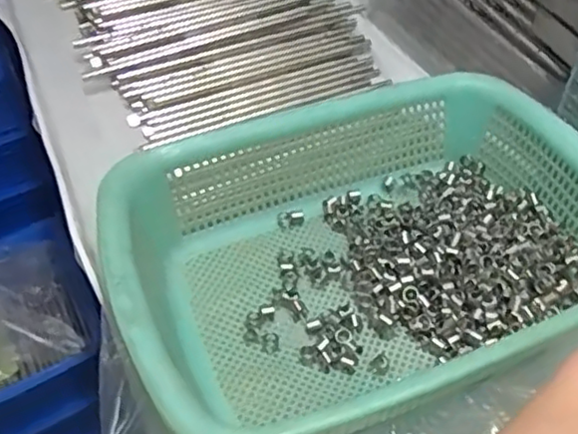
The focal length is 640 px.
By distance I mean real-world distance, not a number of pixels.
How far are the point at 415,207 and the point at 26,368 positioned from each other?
0.700m

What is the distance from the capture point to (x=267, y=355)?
0.396 m

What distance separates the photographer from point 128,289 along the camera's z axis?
0.342 metres

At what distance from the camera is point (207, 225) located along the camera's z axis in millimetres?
462

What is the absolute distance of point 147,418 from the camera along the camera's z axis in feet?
1.221

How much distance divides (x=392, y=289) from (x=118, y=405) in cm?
17.8

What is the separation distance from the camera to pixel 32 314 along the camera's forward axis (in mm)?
971

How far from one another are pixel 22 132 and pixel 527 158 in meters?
0.897

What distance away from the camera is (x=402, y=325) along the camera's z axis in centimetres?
39.2

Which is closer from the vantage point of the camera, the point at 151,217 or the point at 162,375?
the point at 162,375

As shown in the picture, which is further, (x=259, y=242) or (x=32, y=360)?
(x=32, y=360)

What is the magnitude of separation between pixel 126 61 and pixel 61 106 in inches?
6.53

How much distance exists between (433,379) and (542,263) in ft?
0.462

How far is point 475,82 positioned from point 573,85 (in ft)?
0.239

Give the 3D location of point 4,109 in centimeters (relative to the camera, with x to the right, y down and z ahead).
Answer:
(-43.7, -16.5, 107.1)

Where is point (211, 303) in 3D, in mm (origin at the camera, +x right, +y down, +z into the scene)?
(-49, 56, 422)

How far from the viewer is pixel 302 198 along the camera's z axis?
0.474 m

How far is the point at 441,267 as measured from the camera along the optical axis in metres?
0.404

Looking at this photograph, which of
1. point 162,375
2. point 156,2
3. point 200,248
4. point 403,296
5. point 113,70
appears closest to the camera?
point 162,375

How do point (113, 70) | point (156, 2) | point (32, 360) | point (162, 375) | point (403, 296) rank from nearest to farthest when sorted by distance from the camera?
point (162, 375), point (403, 296), point (113, 70), point (156, 2), point (32, 360)

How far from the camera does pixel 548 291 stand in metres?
0.381

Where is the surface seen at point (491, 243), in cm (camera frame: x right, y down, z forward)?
(13.3, 1.8, 41.0)
